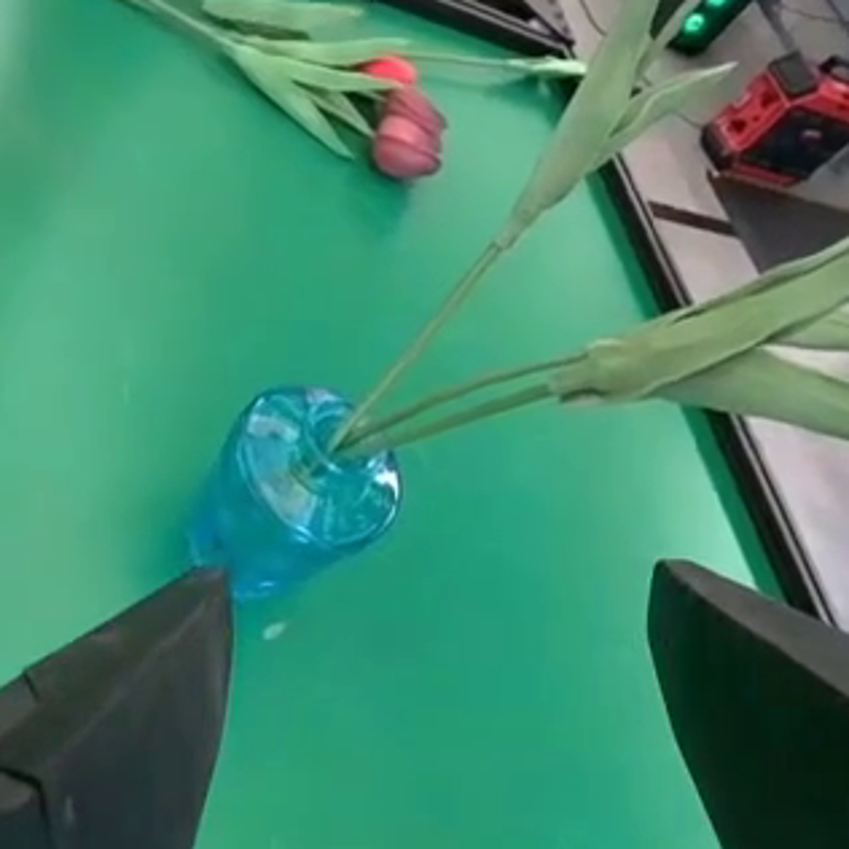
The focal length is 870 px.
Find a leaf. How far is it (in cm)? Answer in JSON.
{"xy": [764, 388], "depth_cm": 22.2}
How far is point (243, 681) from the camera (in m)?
0.359
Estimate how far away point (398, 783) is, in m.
0.373
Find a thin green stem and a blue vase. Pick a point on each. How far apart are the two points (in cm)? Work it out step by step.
Thin green stem: at (466, 417), depth: about 27.3 cm
Blue vase: at (299, 503), depth: about 31.2 cm
Offset in the image plane: about 6.3 cm
Depth offset = 31.2 - 27.3 = 3.9 cm
Distance = sqrt(offset in the image plane^2 + depth offset^2) = sqrt(6.3^2 + 3.9^2) = 7.4 cm
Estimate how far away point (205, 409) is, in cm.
41.4
